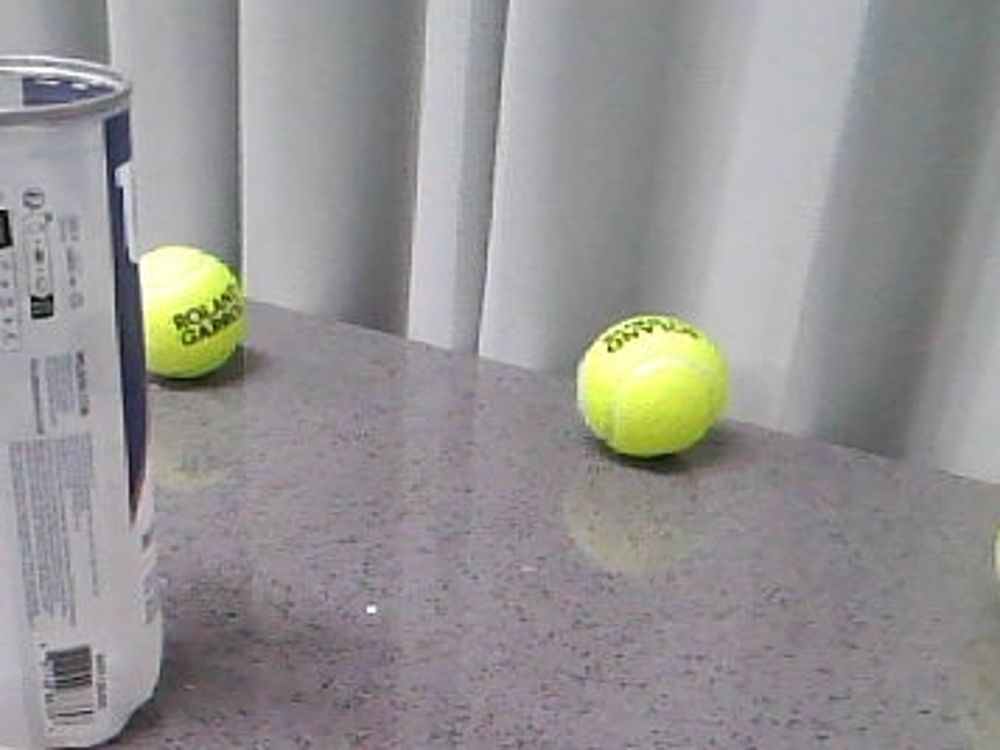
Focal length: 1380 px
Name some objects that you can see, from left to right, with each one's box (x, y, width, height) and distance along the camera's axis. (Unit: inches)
yellow tennis ball: [140, 246, 106, 132]; 27.2 in
yellow tennis ball: [577, 316, 151, 143]; 24.3 in

